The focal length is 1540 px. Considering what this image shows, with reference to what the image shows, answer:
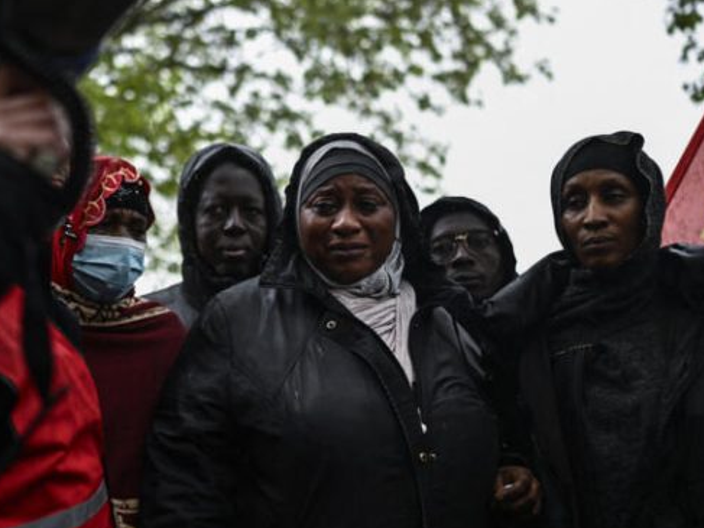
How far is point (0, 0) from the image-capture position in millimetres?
1469

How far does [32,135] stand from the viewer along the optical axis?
4.93ft

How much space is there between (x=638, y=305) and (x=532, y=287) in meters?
0.33

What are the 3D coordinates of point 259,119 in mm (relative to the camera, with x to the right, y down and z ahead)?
(-986, -1543, 16439)

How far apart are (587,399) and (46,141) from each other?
3484 millimetres

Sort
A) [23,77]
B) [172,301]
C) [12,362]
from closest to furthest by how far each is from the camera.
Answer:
[23,77]
[12,362]
[172,301]

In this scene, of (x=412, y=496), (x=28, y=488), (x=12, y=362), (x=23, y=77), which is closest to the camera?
(x=23, y=77)

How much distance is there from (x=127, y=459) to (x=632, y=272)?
5.67 feet

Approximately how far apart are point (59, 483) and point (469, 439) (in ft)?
4.53

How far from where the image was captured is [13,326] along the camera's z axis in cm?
318

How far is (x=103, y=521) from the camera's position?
11.9 ft

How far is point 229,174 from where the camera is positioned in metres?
5.95

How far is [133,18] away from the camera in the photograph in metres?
14.6

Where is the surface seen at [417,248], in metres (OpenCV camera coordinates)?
(0.21, -0.05, 4.93)

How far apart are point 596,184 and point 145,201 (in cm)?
150

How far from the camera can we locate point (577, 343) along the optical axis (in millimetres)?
4913

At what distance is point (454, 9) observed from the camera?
52.8 ft

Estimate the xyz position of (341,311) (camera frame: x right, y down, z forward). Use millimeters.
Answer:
(-30, 140, 4536)

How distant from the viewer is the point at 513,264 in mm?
7188

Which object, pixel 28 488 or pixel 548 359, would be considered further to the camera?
pixel 548 359

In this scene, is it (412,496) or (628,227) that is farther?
(628,227)

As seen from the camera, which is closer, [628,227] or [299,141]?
[628,227]

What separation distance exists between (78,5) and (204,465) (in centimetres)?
291
